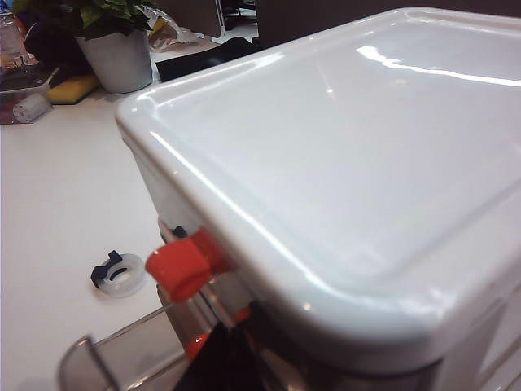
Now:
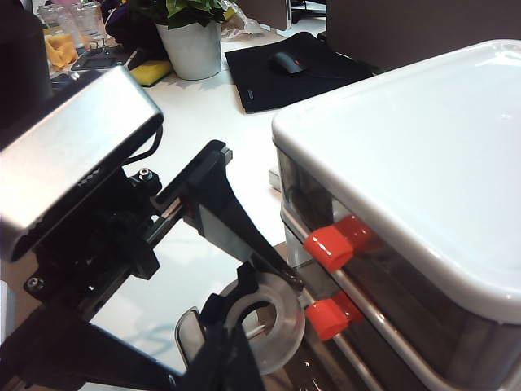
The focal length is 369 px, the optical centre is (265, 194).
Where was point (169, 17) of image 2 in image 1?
[85, 27]
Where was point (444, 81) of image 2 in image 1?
[333, 50]
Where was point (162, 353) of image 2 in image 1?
out of view
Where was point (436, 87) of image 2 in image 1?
[323, 56]
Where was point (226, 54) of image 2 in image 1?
[157, 64]
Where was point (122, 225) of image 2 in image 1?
moved
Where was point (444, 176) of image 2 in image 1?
[309, 155]
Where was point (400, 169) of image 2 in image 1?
[254, 153]
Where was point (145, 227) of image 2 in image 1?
moved
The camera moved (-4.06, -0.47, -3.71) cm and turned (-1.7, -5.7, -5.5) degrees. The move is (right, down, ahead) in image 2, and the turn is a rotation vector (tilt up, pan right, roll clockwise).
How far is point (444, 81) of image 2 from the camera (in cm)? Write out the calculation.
In image 1: (333, 50)
Lens distortion: small
With the camera's turn undone = (333, 50) rotated by (1.7, 5.7, 5.5) degrees = (388, 43)
Parallax in x = 388 - 444 = -56 px
Pixels from centre = 388 - 265 = 123 px
Depth = (focal length * move right - pixels from centre * move ahead) / parallax = (369 * (-4.06) - 123 * (-3.71)) / (-56) = (-1498.14 - (-456.33)) / (-56) = -1041.81 / (-56) = 18.6 cm
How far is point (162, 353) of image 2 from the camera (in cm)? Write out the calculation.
In image 1: out of view, so can't triangulate
Estimated depth ≈ 35.2 cm
